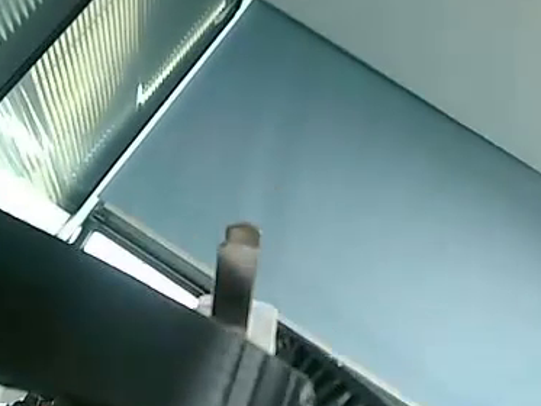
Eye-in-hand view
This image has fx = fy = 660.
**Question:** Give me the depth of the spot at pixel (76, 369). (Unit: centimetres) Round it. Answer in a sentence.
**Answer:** The distance between the lens and the spot at pixel (76, 369) is 8 cm.

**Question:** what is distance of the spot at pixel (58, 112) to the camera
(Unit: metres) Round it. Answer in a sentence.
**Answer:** The z-distance from the camera to the spot at pixel (58, 112) is 1.44 m.

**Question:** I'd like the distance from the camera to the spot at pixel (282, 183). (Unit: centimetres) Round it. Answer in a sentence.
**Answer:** Relative to the camera, the spot at pixel (282, 183) sits at a depth of 186 cm.

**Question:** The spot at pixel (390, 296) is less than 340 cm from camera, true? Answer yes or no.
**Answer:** yes

